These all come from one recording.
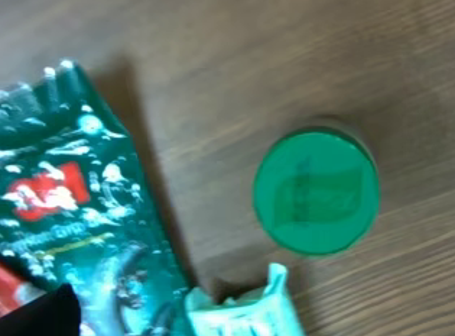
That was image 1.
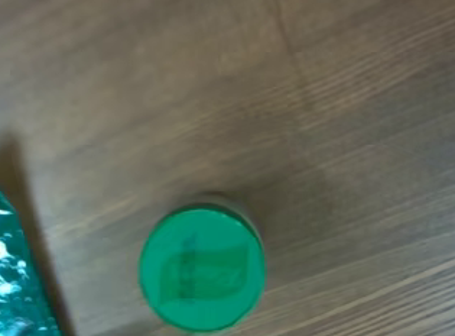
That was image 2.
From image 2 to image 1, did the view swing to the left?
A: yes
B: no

A

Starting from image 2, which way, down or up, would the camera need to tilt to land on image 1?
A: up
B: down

B

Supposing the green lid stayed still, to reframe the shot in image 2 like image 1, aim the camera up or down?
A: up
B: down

B

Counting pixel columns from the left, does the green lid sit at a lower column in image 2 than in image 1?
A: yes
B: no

A

